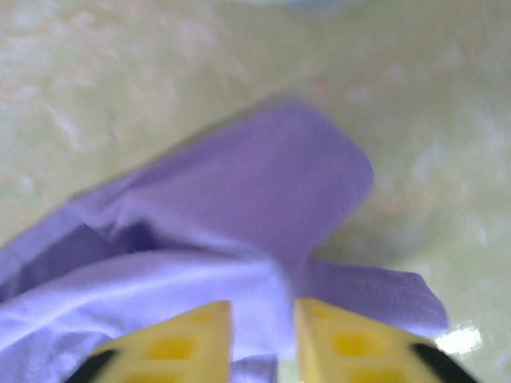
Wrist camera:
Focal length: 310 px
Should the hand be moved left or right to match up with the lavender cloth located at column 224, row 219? From the hand's current position, the lavender cloth located at column 224, row 219 is to the left.
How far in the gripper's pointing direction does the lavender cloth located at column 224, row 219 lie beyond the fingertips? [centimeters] Looking down the gripper's axis, the fingertips are behind the lavender cloth located at column 224, row 219 by 9.1 centimeters.
